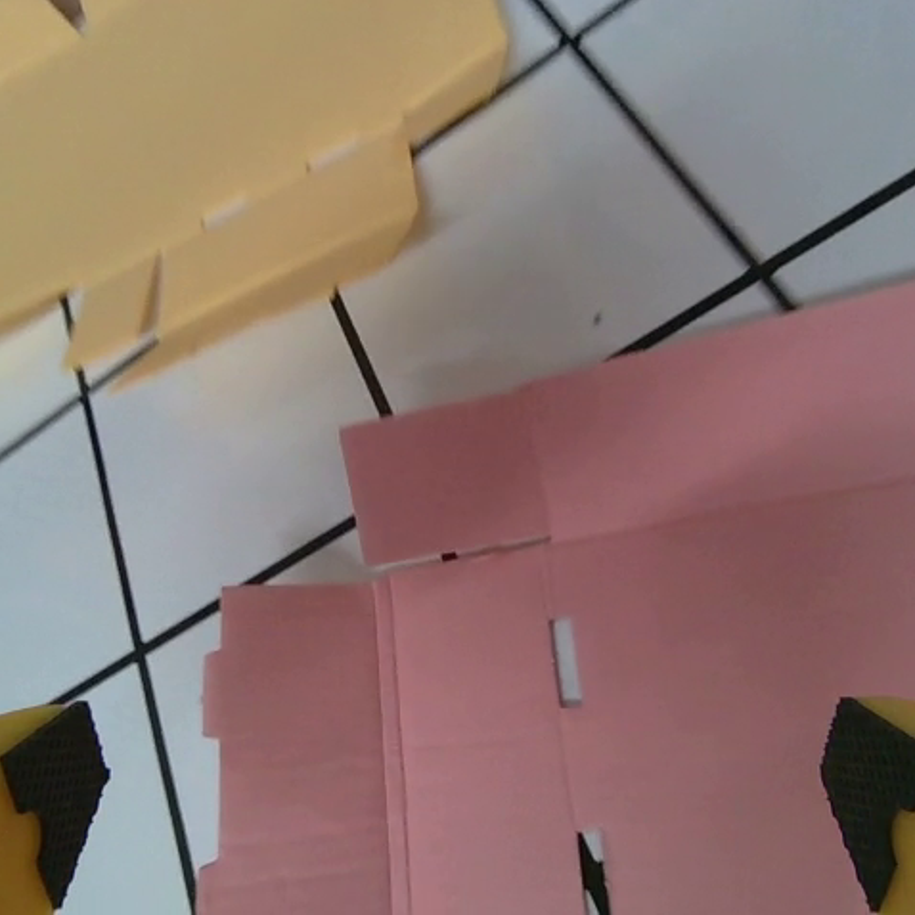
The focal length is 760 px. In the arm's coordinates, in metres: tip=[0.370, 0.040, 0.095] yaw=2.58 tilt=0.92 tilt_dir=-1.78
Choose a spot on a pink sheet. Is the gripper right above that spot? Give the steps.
Pink sheet: pixel (795, 512)
Going straight down, the gripper lands at: (617, 751)
Offset right in the picture ≈ 0.043 m
Offset up in the picture ≈ 0.047 m
Picture right, in the arm's axes = (cos(yaw), sin(yaw)) = (cos(2.58), sin(2.58)) = (-0.846, 0.533)
Picture up, in the arm's axes = (-sin(yaw), cos(yaw)) = (-0.533, -0.846)
Move = offset right * picture right + offset up * picture up = 0.043 * (-0.846, 0.533) + 0.047 * (-0.533, -0.846) = (-0.061, -0.017) m
Goal = tip + move = (0.370, 0.040) + (-0.061, -0.017) = (0.309, 0.023) m
Length of the move = sqrt((-0.061)^2 + (-0.017)^2) = 0.063 m
Lined up (within 0.02 m)? 0.063 >= 0.02, so no
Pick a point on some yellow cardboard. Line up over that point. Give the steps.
Yellow cardboard: pixel (67, 157)
Going straight down, the gripper lands at: (617, 751)
Offset right in the picture ≈ -0.203 m
Offset up in the picture ≈ 0.234 m
Picture right, in the arm's axes = (cos(yaw), sin(yaw)) = (cos(2.58), sin(2.58)) = (-0.846, 0.533)
Picture up, in the arm's axes = (-sin(yaw), cos(yaw)) = (-0.533, -0.846)
Move = offset right * picture right + offset up * picture up = -0.203 * (-0.846, 0.533) + 0.234 * (-0.533, -0.846) = (0.047, -0.306) m
Goal = tip + move = (0.370, 0.040) + (0.047, -0.306) = (0.417, -0.266) m
Length of the move = sqrt(0.047^2 + (-0.306)^2) = 0.310 m
Lined up before moving (within 0.02 m)? 0.310 >= 0.02, so no
